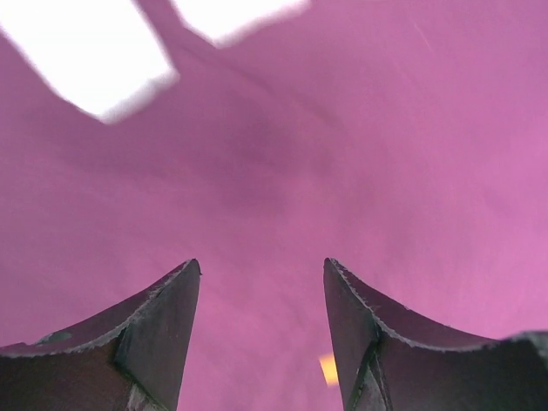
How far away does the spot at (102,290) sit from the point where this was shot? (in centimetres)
22.0 cm
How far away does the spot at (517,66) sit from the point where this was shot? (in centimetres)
17.8 cm
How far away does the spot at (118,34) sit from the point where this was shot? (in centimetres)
15.5 cm
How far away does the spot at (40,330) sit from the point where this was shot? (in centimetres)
23.0 cm
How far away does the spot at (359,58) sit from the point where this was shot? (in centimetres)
17.1 cm
